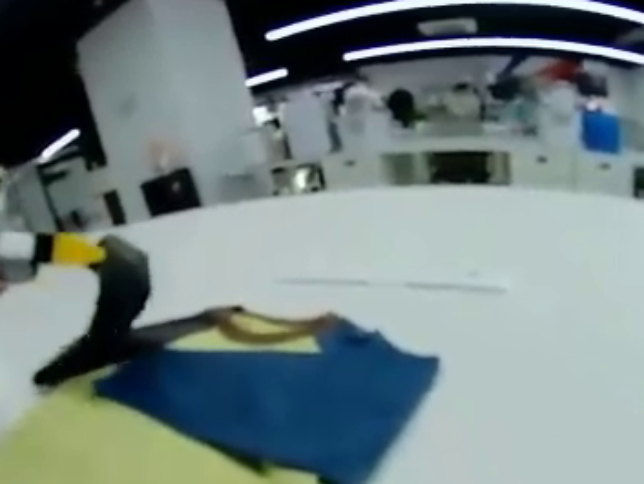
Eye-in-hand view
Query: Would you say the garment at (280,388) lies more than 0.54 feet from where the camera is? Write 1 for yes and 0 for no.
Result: 1
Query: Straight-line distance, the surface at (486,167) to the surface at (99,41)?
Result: around 11.1 feet
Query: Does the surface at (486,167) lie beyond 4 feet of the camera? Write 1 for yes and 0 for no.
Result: 1
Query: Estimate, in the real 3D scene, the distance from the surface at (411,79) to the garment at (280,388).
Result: around 22.0 feet
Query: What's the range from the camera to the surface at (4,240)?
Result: around 0.8 feet
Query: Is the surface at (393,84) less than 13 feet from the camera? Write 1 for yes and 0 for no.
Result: 0
